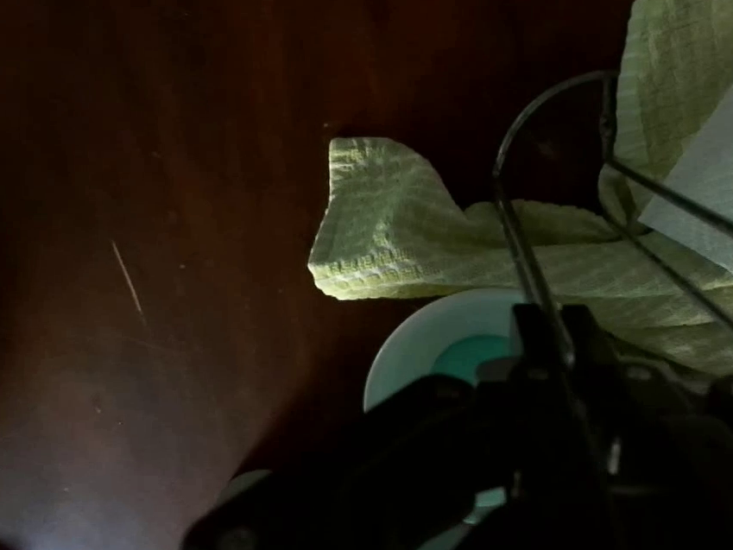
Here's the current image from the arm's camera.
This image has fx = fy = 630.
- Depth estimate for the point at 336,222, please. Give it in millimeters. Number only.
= 355
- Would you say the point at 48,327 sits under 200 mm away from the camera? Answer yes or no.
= No.
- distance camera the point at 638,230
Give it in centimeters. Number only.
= 34.9
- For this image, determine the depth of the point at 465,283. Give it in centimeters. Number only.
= 31.7
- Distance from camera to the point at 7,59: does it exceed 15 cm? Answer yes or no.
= Yes.
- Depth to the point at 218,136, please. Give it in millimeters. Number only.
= 375
